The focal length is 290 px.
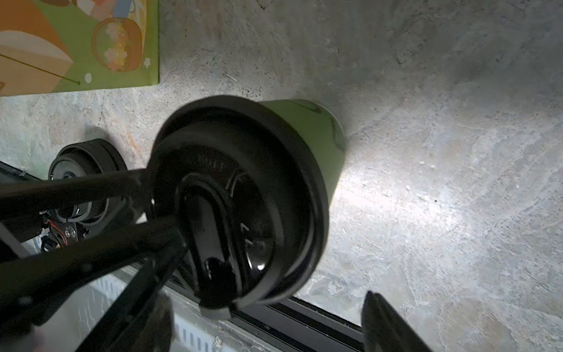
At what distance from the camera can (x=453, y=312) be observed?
0.718 feet

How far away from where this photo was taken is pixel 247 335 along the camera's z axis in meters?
0.308

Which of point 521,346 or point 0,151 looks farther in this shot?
point 0,151

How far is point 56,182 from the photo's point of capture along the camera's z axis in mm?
115

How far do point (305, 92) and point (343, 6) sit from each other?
5.8 cm

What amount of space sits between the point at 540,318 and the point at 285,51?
8.88 inches

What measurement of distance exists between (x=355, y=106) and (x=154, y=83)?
0.619 feet

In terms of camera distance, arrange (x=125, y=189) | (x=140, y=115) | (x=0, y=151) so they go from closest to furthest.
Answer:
(x=125, y=189) → (x=140, y=115) → (x=0, y=151)

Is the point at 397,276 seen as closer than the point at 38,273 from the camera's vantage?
No

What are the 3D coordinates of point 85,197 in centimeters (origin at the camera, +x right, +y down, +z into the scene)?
(-8.3, 0.8, 12.0)

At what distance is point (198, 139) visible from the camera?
110 mm

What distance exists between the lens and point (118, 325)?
0.099 m

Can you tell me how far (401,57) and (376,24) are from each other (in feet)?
0.081

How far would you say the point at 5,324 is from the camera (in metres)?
0.077

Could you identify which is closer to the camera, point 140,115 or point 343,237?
point 343,237

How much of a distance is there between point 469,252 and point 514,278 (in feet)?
0.086

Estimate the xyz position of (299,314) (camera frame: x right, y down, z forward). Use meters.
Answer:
(0.015, 0.113, 0.278)

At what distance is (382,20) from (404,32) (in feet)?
0.050

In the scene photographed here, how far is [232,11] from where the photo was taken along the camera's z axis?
219mm

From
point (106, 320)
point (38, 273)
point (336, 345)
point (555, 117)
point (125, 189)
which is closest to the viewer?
point (38, 273)

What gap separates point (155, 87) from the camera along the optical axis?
27.5cm

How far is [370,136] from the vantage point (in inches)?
8.10

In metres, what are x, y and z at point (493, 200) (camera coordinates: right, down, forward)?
(0.126, 0.012, 0.188)
